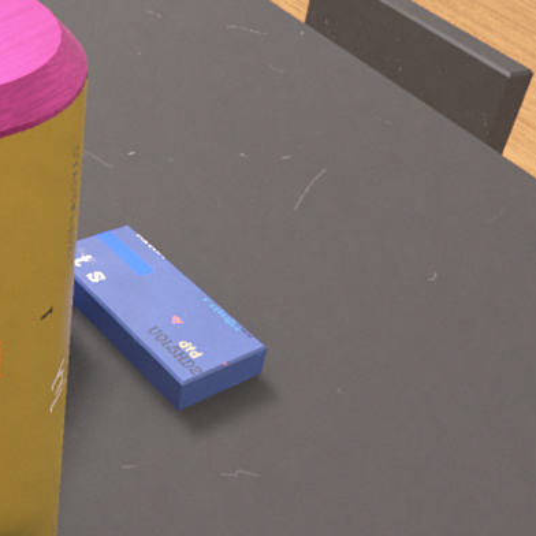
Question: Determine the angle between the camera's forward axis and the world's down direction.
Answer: 55°.

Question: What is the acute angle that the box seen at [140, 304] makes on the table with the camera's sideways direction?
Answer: 48°.

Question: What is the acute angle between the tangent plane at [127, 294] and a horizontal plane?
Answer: 0°.

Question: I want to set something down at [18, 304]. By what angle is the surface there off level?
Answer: 90°.

